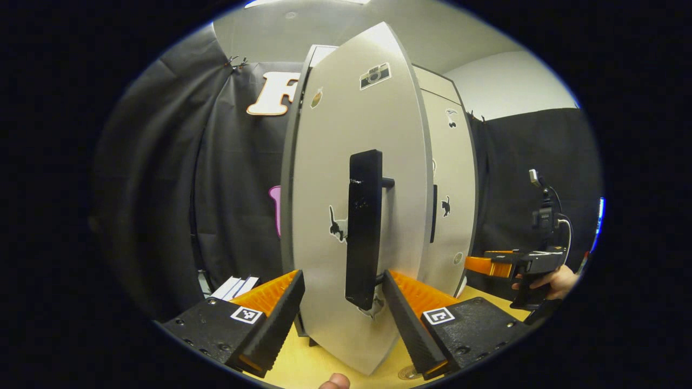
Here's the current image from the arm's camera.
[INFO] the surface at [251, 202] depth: 57.6 cm
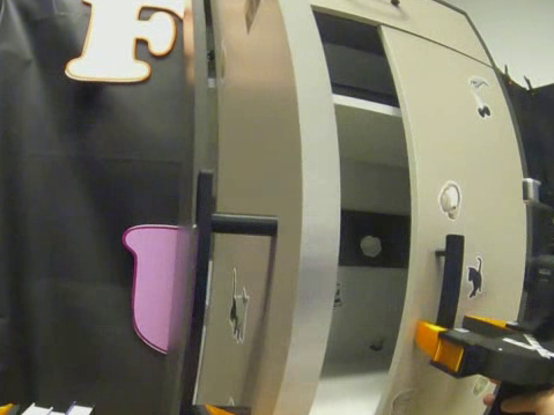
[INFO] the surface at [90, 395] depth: 56.7 cm
